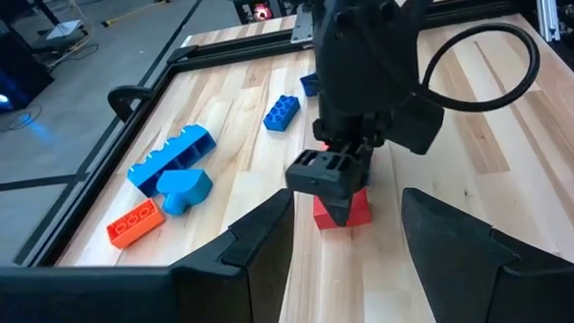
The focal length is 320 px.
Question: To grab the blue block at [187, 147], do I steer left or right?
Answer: left

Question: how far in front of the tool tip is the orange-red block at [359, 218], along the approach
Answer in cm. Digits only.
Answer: 21.1

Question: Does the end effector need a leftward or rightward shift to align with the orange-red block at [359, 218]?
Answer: right

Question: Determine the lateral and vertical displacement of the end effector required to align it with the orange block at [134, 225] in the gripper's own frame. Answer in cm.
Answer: left by 24.7; down by 17.5

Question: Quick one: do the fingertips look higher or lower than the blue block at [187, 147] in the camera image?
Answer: lower

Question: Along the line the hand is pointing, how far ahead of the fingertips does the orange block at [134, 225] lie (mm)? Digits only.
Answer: 251

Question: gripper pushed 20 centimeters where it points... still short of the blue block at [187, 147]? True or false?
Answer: true

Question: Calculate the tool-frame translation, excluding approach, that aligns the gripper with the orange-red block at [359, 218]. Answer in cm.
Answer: right by 3.6; down by 13.8

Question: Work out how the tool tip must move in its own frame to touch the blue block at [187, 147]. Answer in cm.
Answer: left by 20.8; down by 10.6; forward by 35.3

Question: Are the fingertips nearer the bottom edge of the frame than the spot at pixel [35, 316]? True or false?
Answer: false

